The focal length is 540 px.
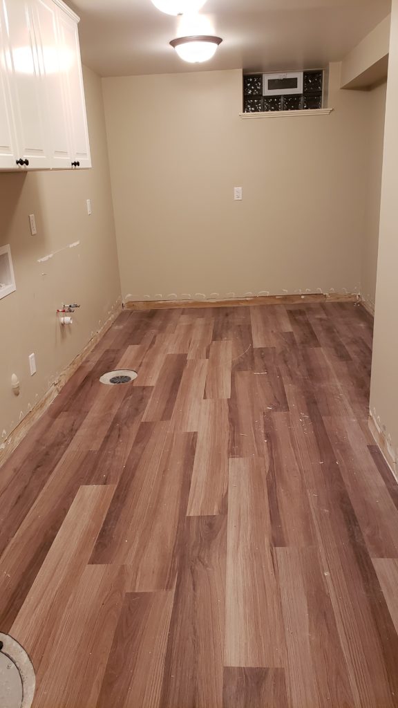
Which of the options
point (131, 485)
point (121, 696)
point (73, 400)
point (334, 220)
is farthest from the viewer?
point (334, 220)

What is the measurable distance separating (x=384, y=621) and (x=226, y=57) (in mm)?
4286

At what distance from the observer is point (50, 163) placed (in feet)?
9.01

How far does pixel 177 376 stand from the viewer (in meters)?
3.92

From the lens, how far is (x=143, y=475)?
270 cm

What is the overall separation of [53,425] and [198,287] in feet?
9.33

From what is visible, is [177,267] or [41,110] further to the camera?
[177,267]

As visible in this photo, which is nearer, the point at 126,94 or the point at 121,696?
the point at 121,696

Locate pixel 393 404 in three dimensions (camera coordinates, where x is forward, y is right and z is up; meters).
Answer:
(2.61, 0.93, -0.24)

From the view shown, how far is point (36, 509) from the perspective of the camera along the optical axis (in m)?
2.46

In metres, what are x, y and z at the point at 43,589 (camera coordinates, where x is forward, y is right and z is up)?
(1.99, -0.57, -0.86)

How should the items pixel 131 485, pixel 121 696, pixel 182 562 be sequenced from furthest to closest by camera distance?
pixel 131 485, pixel 182 562, pixel 121 696

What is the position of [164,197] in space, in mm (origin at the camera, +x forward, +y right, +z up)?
(5453, -343, 1568)

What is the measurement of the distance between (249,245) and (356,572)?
13.3 feet

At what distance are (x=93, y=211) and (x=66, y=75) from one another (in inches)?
73.1

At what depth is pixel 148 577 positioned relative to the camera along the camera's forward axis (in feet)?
6.65

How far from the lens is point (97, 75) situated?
4.94 metres

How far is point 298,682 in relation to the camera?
160 centimetres

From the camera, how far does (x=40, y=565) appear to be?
2.11 meters

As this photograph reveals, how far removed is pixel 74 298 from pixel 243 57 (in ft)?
8.02

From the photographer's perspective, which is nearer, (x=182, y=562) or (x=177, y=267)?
(x=182, y=562)

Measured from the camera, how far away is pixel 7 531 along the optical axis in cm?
232

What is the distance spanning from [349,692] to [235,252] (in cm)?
451
